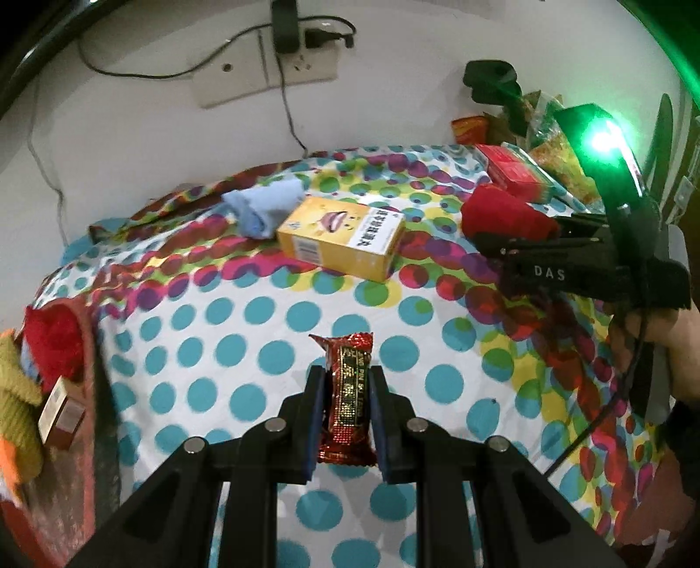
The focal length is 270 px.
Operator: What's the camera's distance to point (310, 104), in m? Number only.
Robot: 0.280
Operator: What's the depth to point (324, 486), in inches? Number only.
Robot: 4.7
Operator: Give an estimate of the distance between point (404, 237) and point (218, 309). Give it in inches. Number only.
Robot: 6.7
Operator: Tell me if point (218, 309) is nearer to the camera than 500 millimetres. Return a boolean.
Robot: true
